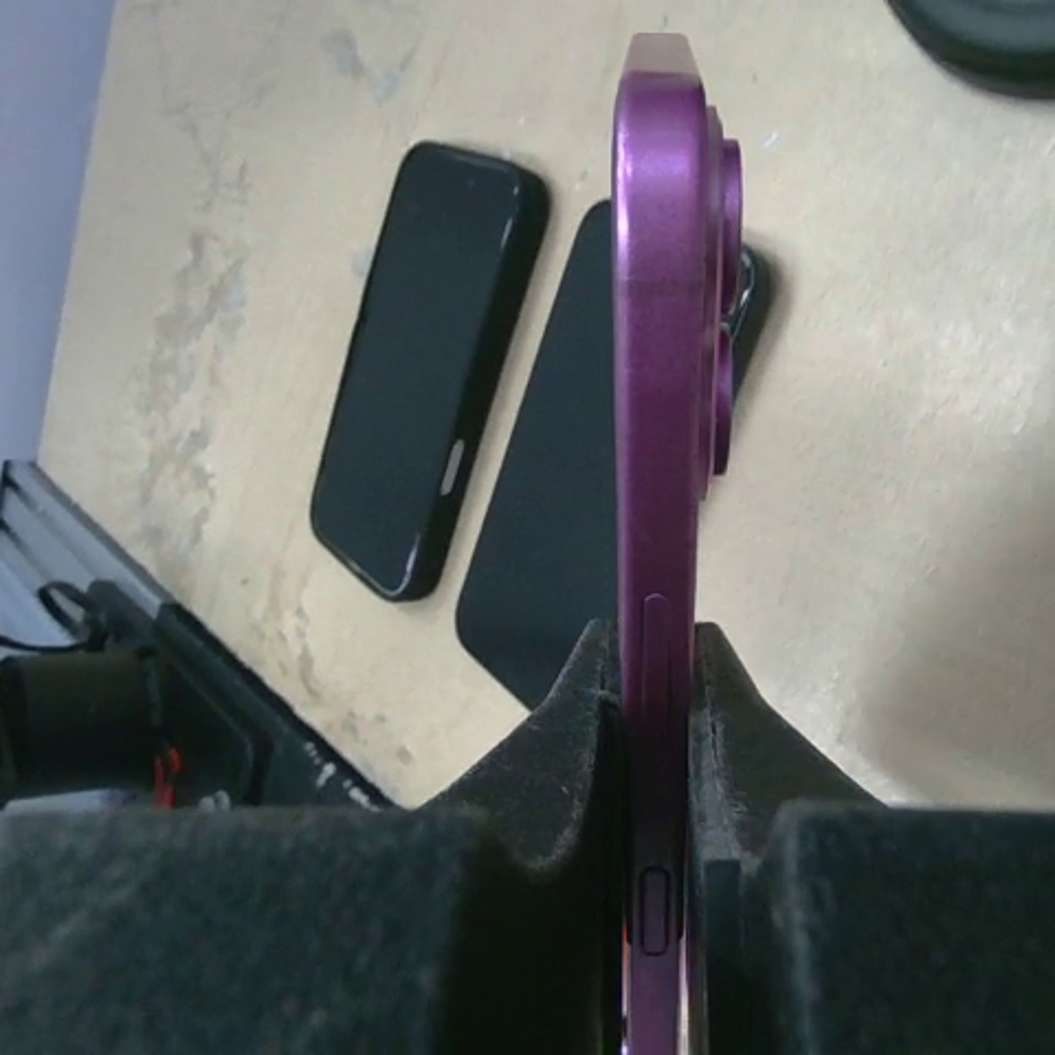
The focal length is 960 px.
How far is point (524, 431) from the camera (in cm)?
29.1
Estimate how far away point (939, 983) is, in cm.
3.1
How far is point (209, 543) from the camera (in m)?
0.443
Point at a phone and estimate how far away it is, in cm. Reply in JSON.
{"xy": [467, 214], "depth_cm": 30.8}
